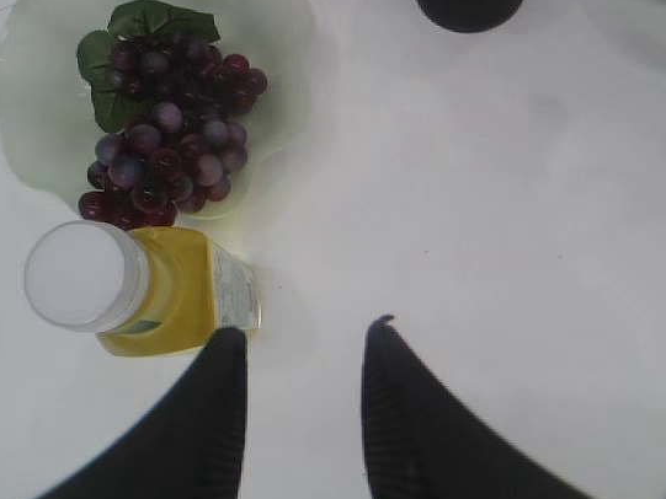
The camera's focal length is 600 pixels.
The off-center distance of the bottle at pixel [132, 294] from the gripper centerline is 6.1 centimetres to the left.
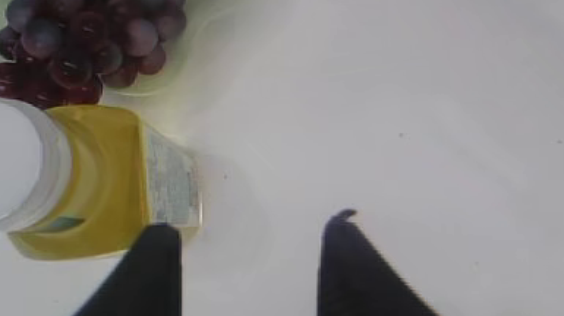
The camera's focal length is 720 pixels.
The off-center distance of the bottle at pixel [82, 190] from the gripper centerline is 5.5 centimetres to the left.
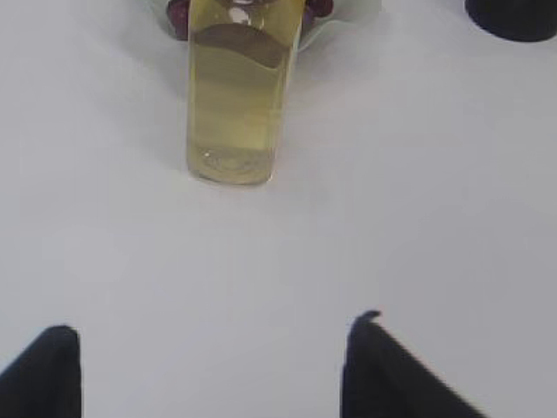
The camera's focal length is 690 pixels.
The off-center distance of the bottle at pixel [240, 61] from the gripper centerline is 1.8 centimetres to the right.
